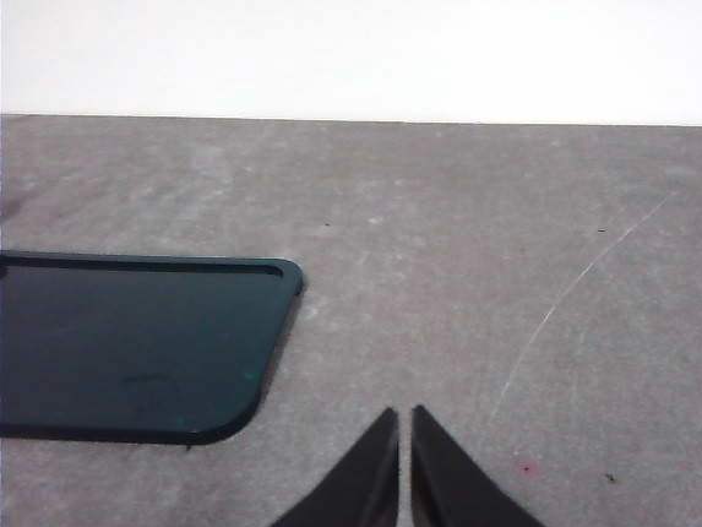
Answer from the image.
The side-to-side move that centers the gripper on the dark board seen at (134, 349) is 15.3 cm to the left.
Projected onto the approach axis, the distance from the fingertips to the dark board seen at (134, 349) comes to 18.0 cm.
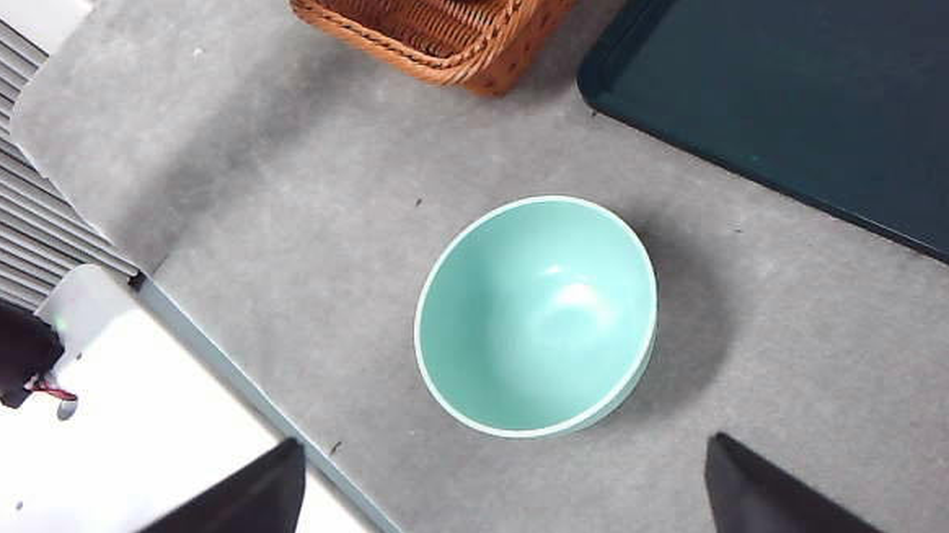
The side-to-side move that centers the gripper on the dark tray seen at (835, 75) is 17.1 cm to the right.
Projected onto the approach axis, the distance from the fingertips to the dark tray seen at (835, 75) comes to 29.3 cm.
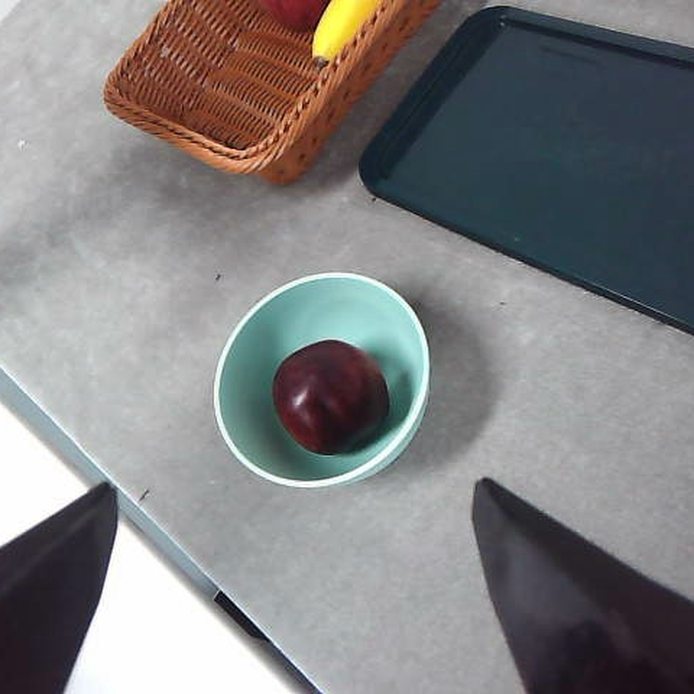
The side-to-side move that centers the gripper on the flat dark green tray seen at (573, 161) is 16.5 cm to the right.
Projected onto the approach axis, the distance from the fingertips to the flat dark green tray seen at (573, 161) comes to 29.8 cm.
